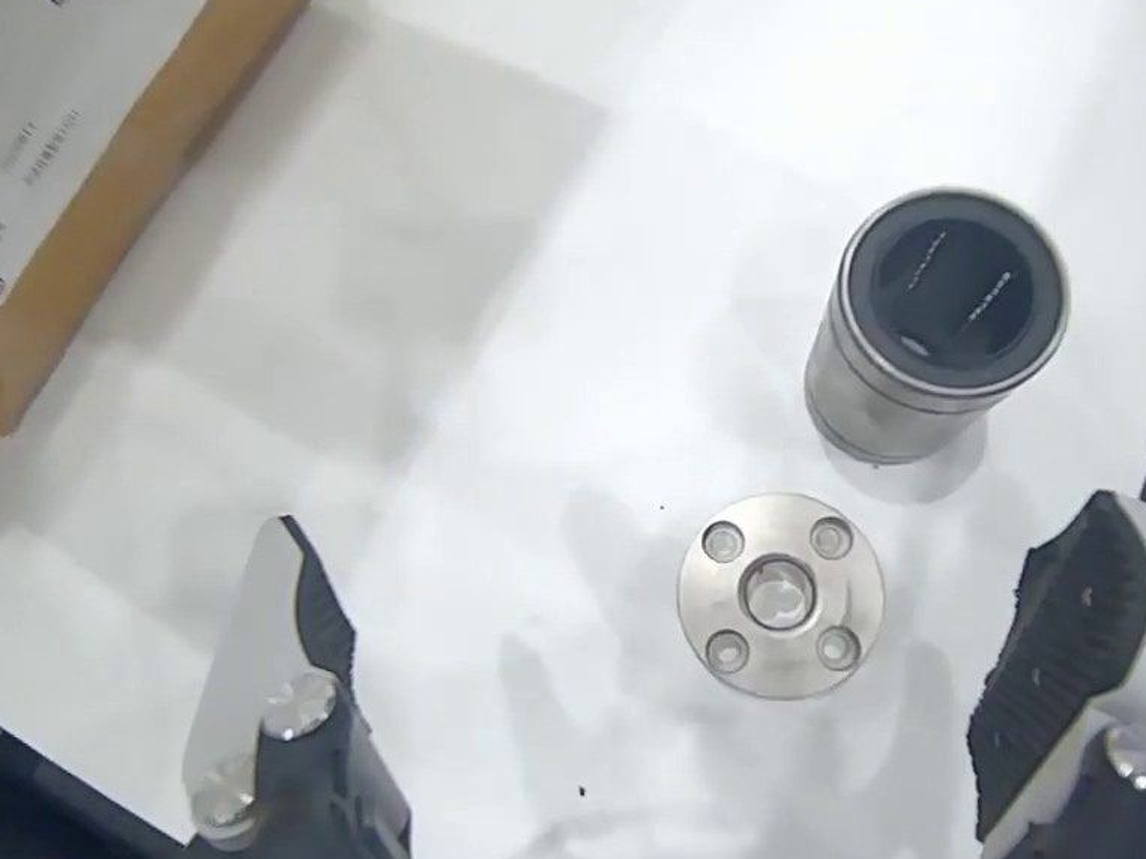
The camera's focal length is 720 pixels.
**Tell me how wide the round metal flange at (783, 593) is.**
~2.4 in

**If I'm looking through this camera, how far away is the round metal flange at (783, 593)?**
~8.4 in

**What is the distance between the camera and the metal cylinder at (942, 320)?**
~7.3 in

